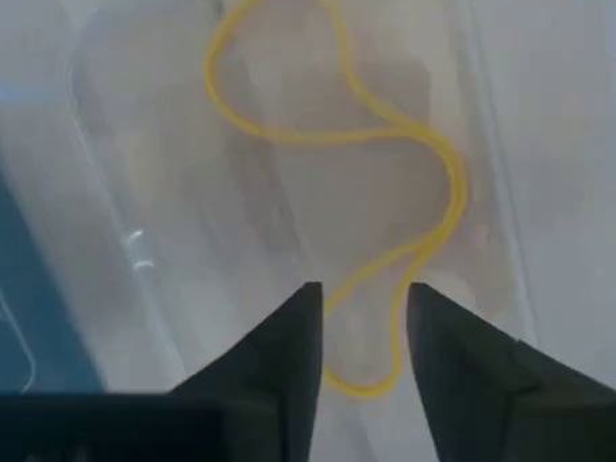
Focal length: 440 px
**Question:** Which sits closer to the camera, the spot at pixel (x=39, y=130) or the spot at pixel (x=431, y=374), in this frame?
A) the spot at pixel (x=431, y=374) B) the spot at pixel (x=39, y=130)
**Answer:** A

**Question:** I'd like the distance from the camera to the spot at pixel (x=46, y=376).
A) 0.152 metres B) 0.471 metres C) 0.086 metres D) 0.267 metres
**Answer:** A

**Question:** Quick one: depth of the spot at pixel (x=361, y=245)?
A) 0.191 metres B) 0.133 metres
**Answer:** B

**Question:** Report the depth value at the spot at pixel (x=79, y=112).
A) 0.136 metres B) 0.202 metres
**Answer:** A

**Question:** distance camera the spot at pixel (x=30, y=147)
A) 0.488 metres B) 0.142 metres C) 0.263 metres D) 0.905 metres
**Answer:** B

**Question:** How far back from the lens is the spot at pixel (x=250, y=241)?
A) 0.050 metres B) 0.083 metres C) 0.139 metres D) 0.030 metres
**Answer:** C

